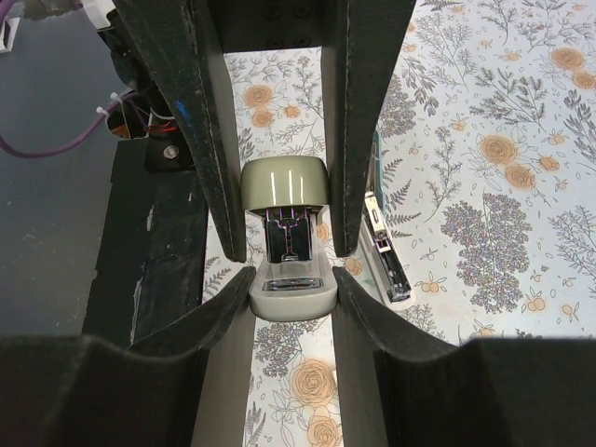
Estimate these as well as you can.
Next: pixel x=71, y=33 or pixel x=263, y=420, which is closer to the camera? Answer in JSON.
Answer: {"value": "pixel x=263, y=420"}
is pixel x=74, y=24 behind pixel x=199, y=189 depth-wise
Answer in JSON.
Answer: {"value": true}
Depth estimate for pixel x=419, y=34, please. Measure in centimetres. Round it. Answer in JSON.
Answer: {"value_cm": 51}
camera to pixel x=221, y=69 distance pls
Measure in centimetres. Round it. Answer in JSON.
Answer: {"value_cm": 10}
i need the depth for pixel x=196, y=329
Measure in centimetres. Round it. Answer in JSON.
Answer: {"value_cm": 8}
